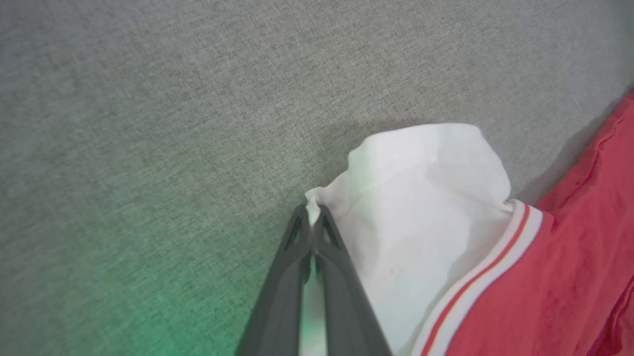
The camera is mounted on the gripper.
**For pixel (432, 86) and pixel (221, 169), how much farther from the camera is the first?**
36mm

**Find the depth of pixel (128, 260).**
97mm

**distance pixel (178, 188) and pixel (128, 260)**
35mm

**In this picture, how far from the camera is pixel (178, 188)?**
104mm

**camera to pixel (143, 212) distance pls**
100mm

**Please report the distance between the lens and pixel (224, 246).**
107mm

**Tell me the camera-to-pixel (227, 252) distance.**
107mm

